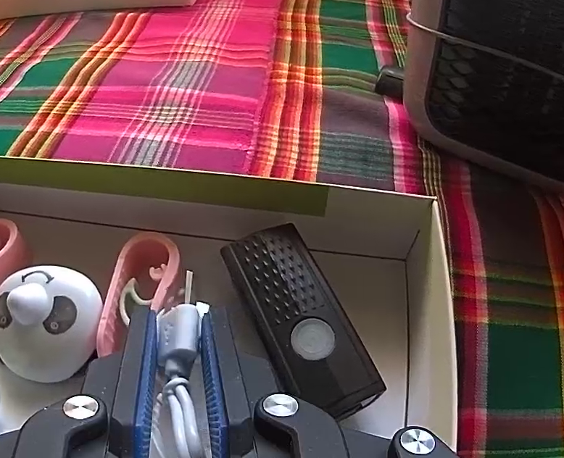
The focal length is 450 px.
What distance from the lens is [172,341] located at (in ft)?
0.35

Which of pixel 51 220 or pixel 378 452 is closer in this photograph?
pixel 378 452

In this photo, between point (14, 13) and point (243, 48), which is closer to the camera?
point (243, 48)

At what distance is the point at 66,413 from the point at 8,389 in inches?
3.15

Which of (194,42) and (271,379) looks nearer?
(271,379)

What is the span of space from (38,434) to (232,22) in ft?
0.97

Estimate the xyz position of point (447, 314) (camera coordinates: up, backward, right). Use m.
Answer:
(-0.024, -0.118, 0.047)

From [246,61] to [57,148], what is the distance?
4.95 inches

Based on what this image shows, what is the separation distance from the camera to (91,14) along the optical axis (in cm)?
30.8

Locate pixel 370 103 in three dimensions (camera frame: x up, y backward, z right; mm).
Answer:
(66, -234, 50)

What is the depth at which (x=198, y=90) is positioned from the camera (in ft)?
0.77

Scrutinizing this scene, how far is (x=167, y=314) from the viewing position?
4.47 inches

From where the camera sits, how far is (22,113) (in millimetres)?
221

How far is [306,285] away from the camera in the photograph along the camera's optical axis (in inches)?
5.37

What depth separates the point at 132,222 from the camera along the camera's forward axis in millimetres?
167

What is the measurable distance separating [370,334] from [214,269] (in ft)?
0.20

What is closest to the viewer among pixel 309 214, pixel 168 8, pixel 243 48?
pixel 309 214

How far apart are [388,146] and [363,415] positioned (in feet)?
0.42

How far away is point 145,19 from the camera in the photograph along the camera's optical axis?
0.972 feet

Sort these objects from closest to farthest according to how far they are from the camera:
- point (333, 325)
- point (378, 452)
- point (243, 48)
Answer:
point (378, 452) < point (333, 325) < point (243, 48)

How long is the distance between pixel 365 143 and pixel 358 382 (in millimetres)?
128

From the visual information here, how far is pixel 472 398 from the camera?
139 mm

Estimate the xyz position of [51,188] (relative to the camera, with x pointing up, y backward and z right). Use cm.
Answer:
(1.6, -15.8, -9.0)
